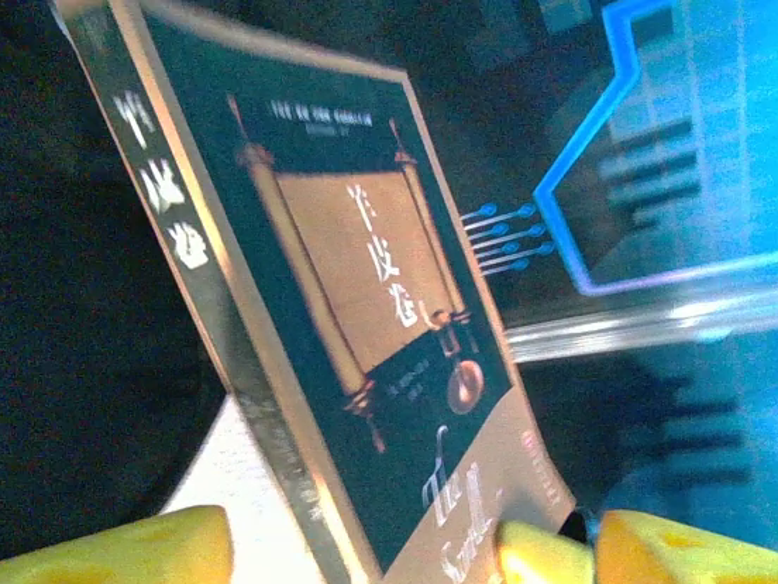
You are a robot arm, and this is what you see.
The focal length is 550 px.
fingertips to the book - 4.0 in
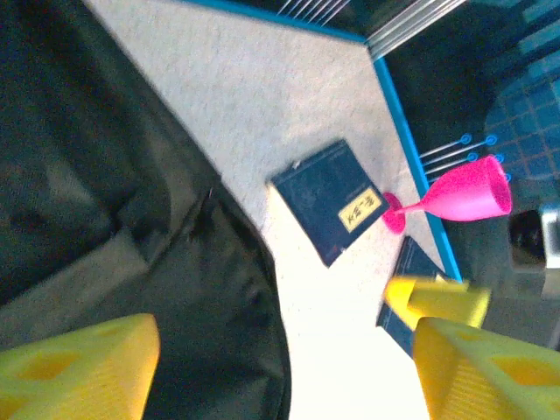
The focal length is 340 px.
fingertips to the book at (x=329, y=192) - 15.1 in
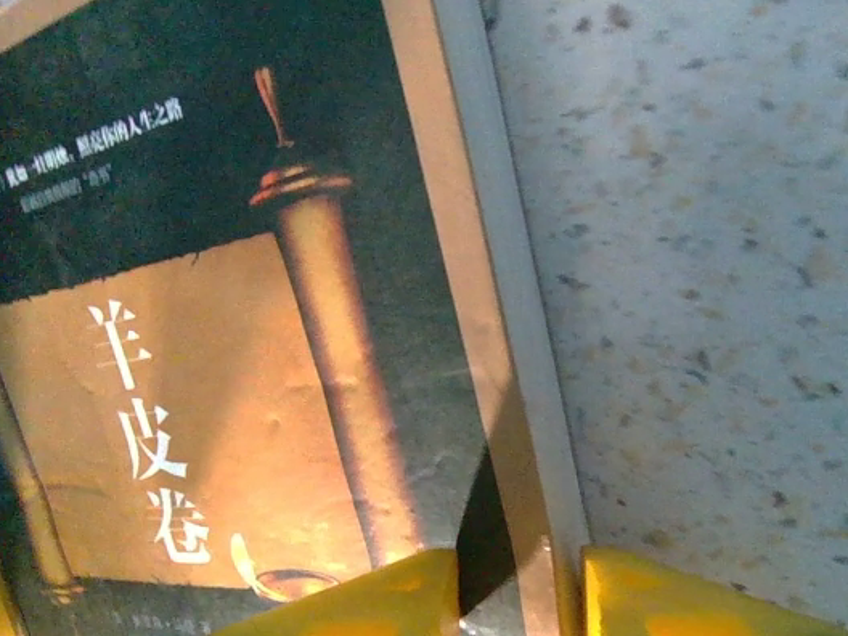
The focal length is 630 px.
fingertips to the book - 1.9 in
